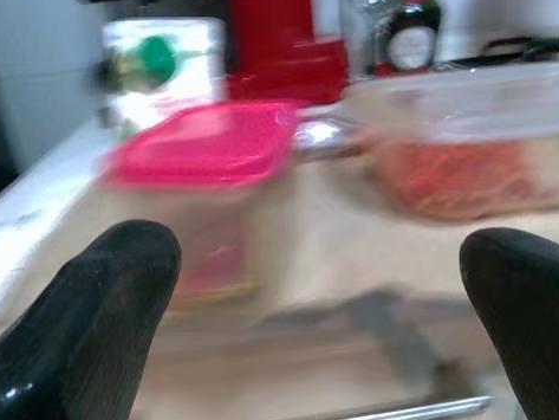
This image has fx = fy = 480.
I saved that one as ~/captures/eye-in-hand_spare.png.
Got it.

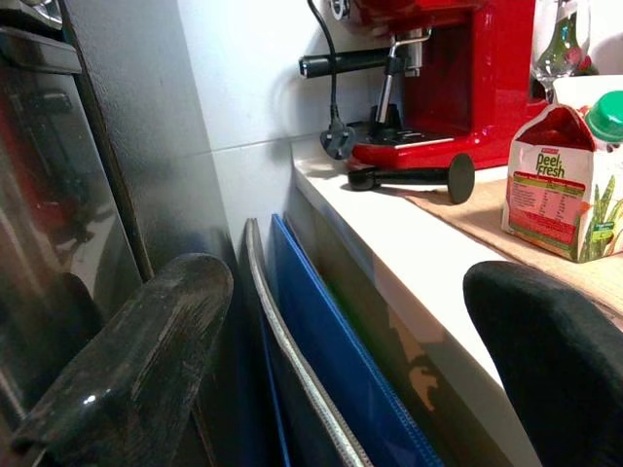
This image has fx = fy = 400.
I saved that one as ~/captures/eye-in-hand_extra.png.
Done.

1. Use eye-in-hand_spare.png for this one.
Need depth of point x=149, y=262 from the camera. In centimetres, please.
8.6 cm
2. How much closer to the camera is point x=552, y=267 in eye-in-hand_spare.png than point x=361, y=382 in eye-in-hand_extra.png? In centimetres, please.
22.1 cm
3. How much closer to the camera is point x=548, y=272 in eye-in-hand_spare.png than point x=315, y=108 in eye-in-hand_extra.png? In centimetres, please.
56.8 cm
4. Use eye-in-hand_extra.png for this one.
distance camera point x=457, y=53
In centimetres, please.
48.6 cm
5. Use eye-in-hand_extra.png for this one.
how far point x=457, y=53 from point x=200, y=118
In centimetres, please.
34.4 cm
